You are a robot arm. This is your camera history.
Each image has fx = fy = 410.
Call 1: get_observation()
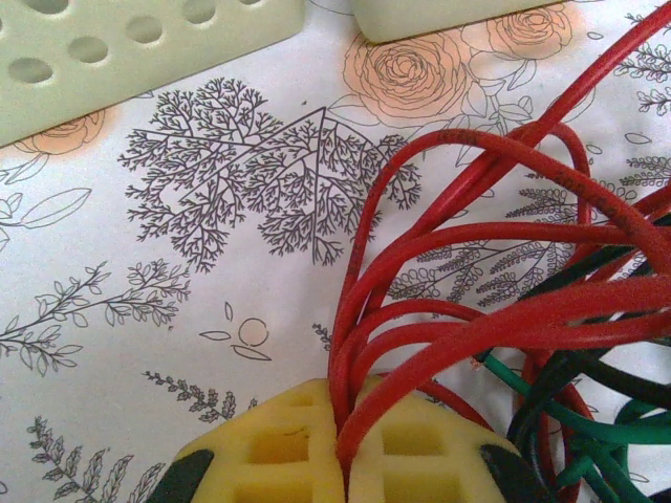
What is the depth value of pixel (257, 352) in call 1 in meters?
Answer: 0.101
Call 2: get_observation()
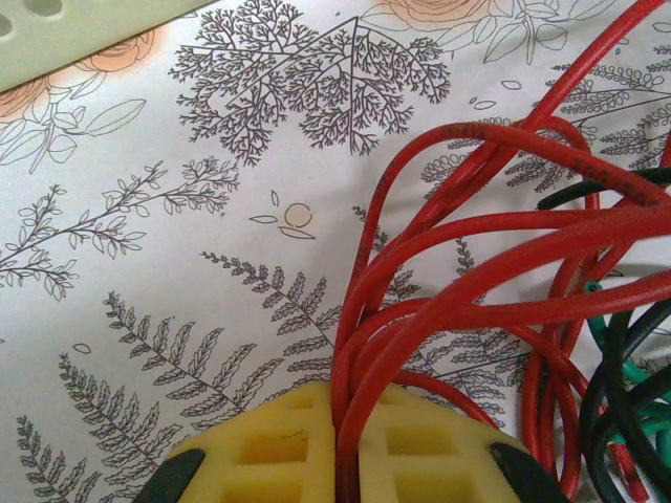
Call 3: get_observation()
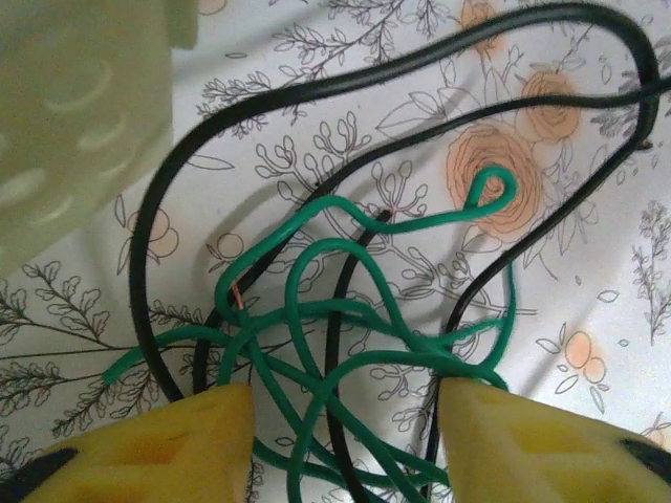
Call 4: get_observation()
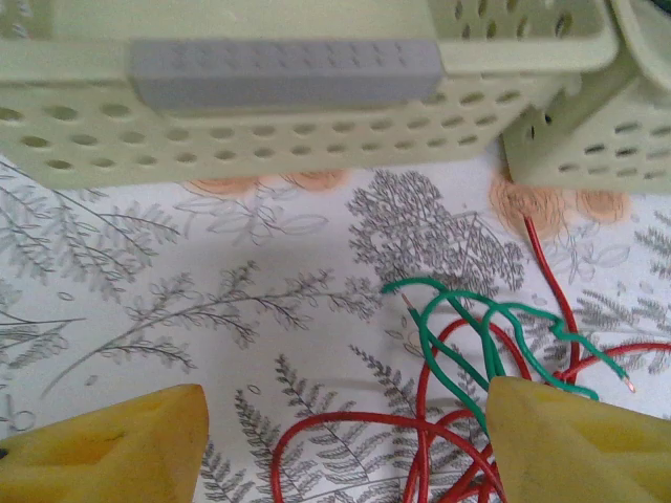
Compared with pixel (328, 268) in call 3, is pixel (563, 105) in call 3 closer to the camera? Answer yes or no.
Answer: No.
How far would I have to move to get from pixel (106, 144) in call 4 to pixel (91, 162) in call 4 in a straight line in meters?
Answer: 0.016
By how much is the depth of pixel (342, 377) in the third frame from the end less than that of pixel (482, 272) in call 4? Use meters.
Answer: 0.105
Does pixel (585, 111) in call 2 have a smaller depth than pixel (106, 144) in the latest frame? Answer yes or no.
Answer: Yes.
